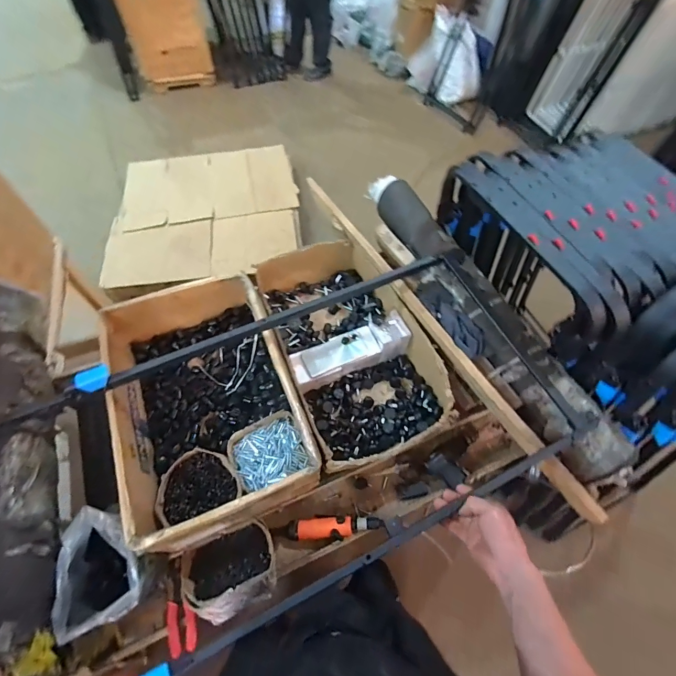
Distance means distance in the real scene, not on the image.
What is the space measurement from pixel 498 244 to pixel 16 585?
4.765 feet

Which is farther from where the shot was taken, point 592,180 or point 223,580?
point 592,180

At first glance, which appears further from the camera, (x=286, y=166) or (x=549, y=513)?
(x=286, y=166)

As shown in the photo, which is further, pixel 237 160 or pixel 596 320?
pixel 237 160

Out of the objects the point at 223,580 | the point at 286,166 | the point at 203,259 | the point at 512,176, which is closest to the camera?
the point at 223,580

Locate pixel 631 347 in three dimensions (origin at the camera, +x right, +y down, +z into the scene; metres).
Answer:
(0.578, 0.018, 0.708)

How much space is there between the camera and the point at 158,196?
6.690ft

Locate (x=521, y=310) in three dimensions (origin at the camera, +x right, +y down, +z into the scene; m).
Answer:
(0.929, -0.141, 1.830)

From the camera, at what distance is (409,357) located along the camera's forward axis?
95.8 centimetres

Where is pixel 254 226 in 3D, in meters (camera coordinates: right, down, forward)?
(-0.459, -0.616, 1.998)

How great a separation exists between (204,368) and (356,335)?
0.395 metres

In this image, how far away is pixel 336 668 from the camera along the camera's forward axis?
359 millimetres

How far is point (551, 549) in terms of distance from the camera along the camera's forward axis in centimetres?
132.4

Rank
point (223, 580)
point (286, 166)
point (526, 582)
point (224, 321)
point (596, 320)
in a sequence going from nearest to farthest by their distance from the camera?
point (526, 582) → point (596, 320) → point (223, 580) → point (224, 321) → point (286, 166)

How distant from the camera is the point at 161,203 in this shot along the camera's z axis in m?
2.015

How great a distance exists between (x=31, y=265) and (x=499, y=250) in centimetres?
145.0

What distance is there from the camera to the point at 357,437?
0.852 m

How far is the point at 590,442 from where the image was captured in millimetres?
711

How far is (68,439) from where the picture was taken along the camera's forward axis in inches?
40.42

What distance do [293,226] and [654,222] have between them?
159.3cm

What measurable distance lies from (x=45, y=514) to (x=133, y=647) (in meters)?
0.295

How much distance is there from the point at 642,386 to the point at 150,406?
3.531 feet

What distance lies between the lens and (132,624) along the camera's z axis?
0.734 m
